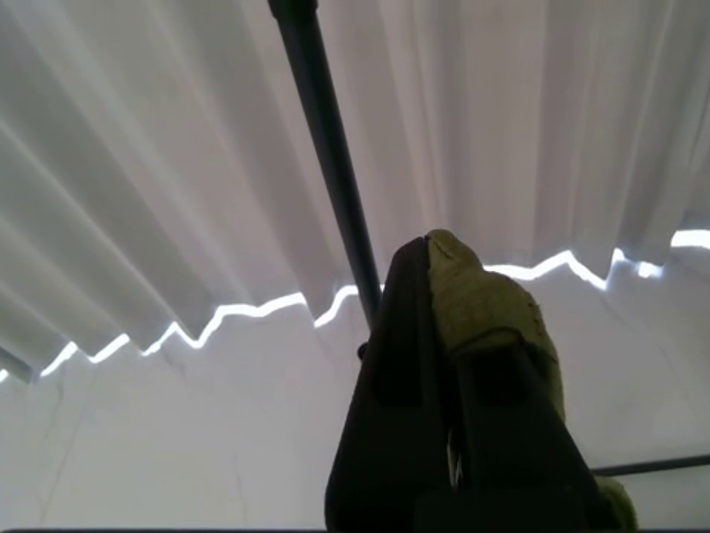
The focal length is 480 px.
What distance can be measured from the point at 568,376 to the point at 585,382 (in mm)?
40

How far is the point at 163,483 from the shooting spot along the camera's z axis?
4.017 feet

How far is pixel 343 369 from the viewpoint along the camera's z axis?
131.5 centimetres

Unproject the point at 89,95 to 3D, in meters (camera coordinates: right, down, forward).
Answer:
(-0.522, -0.339, 0.984)

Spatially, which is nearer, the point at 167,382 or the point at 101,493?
the point at 101,493

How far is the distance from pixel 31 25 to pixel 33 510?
1127 millimetres

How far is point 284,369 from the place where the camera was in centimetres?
135.5

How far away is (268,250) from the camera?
4.296 ft

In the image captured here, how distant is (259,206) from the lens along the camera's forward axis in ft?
3.729

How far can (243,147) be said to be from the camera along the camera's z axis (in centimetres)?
104.0

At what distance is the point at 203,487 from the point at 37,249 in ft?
2.306

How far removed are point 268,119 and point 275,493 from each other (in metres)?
0.856

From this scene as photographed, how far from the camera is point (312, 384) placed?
4.285ft

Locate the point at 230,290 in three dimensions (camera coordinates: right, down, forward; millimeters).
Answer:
(-364, 72, 1451)

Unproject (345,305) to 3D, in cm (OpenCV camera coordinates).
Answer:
(-2.3, 11.7, 144.2)

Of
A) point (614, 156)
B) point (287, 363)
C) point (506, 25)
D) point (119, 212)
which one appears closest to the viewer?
point (506, 25)

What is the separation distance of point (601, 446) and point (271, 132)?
101.2 cm

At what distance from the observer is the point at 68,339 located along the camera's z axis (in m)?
1.472

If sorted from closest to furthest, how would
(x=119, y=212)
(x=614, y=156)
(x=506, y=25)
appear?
1. (x=506, y=25)
2. (x=614, y=156)
3. (x=119, y=212)

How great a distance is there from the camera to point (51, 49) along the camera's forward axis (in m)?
0.917

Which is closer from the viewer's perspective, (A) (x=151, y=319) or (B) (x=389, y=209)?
(B) (x=389, y=209)

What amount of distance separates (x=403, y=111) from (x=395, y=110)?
0.64 inches

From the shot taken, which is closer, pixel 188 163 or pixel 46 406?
pixel 188 163
